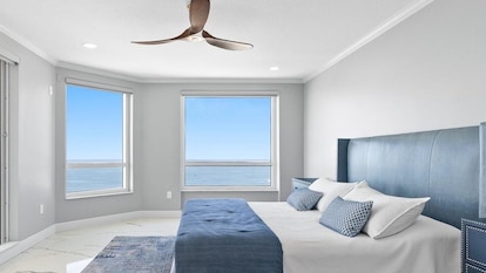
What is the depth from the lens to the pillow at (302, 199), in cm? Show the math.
Edges: (287, 198), (321, 198)
Physical size parallel to the image plane ~ 35.4 cm
Size in the image = 321 - 287 = 34 px
Focal length ~ 380 px
Depth = focal length * physical size / size in the image = 380 * 35.4 / 34 = 395.6 cm
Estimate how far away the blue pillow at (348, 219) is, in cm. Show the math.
Edges: (326, 207), (366, 223)
Physical size parallel to the image plane ~ 30.9 cm
Size in the image = sqrt((366 - 326)**2 + (223 - 207)**2) = 43 px
Depth = focal length * physical size / size in the image = 380 * 30.9 / 43 = 273.1 cm
